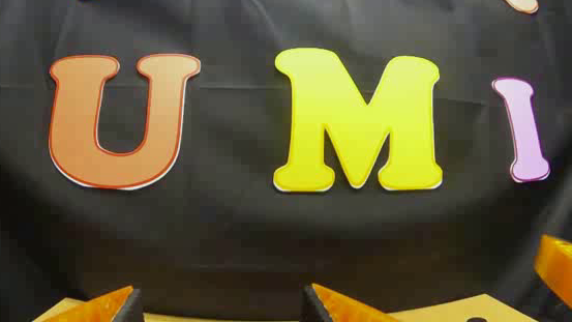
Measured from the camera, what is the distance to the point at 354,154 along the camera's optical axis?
0.666 meters

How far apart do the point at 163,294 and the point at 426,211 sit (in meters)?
0.615

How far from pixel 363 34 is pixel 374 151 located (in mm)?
308

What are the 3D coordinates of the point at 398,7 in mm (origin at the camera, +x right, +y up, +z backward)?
(302, 429, -722)

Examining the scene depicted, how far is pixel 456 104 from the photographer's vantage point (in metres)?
0.716

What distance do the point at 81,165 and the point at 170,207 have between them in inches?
8.53

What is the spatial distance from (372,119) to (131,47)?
551mm

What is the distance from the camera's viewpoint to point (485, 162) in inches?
28.34

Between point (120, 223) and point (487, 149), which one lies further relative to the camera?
point (487, 149)

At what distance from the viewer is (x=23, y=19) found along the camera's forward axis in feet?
1.850

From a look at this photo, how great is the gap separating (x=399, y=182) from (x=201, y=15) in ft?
1.975

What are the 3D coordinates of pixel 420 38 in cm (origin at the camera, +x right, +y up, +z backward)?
(34.4, 33.3, -72.1)

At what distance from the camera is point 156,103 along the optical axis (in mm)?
625

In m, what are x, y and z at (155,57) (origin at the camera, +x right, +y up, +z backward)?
(-0.270, 0.251, -0.629)

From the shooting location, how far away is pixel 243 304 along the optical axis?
666 mm

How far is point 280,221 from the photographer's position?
651mm

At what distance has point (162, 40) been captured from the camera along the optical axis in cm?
64.1

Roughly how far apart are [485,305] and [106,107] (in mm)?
1074

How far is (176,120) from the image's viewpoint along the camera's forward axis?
0.631m
